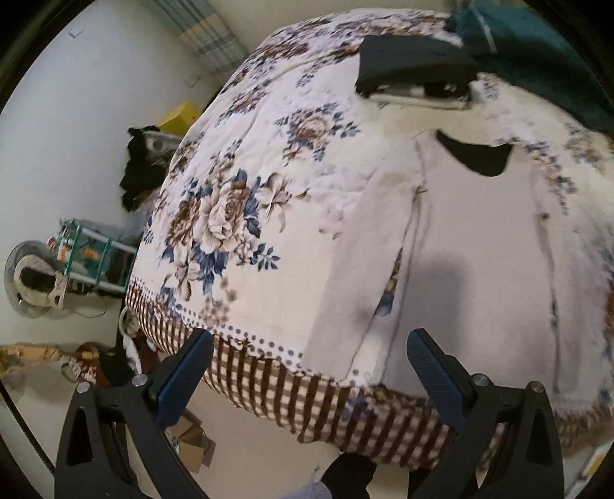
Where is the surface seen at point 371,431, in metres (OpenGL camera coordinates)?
(0.103, -0.280, -0.307)

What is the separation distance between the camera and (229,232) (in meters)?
0.513

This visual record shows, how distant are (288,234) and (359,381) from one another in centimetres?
29.8

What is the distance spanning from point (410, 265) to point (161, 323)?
0.620m

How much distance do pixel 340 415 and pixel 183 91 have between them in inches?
90.87

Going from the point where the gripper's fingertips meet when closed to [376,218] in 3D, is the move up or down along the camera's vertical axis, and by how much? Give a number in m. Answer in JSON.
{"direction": "up", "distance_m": 0.113}

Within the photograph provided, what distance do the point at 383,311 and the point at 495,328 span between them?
0.657 feet

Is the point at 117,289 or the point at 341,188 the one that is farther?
the point at 117,289

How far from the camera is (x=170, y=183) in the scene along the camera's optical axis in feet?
2.361

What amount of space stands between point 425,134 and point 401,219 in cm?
23.1

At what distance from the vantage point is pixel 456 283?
1.071 feet

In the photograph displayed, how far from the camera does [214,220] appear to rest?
0.542m

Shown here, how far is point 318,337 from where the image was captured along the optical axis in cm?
38.2

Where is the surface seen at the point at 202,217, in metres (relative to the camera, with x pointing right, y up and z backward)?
(-0.280, 0.117, -0.565)

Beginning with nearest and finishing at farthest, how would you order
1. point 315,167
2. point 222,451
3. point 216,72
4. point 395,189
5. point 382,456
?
point 382,456 → point 395,189 → point 315,167 → point 222,451 → point 216,72

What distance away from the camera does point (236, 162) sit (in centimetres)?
57.5

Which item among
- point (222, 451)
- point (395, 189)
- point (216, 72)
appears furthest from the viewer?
point (216, 72)

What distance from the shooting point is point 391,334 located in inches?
13.39

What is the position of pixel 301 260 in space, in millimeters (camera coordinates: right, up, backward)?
(-13, 3, -431)

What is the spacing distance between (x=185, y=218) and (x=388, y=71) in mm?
648

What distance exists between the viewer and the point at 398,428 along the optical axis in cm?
29.4

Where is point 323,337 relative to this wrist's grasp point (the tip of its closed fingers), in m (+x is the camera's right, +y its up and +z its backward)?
(0.024, -0.091, -0.249)

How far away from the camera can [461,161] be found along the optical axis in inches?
14.92

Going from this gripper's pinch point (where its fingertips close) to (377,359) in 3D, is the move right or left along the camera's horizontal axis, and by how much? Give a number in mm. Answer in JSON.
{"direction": "right", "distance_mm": 106}

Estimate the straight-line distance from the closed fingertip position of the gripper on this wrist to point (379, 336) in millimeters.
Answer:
261

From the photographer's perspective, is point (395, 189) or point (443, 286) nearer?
point (443, 286)

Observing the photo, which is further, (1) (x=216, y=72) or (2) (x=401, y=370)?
(1) (x=216, y=72)
